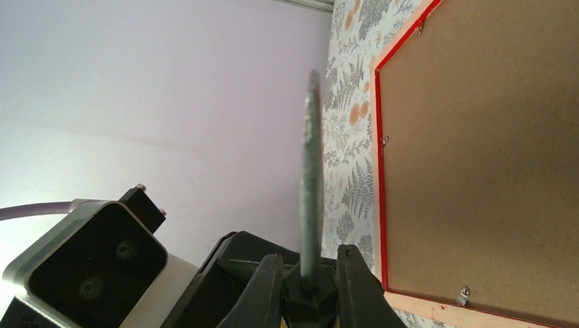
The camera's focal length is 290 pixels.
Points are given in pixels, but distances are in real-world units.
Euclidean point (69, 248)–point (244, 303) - 3.4 in.
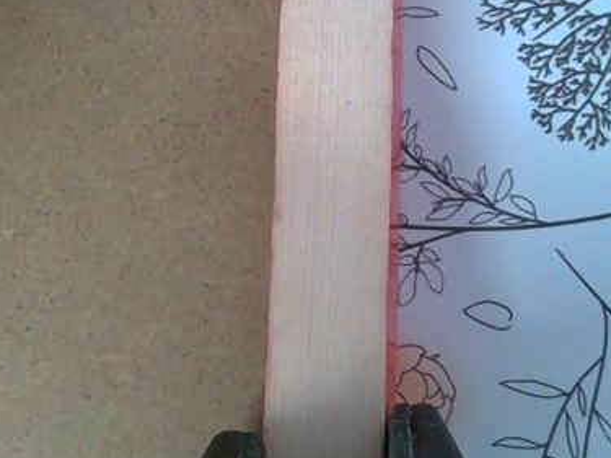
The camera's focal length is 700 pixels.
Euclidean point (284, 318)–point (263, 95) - 1.4 in.
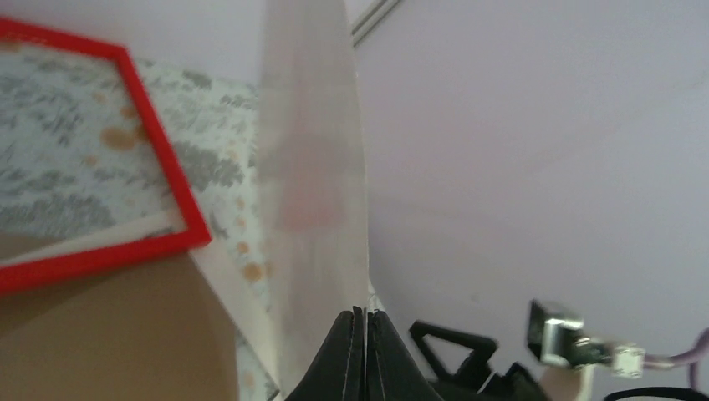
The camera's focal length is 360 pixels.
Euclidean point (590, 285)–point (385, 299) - 14.3 in.
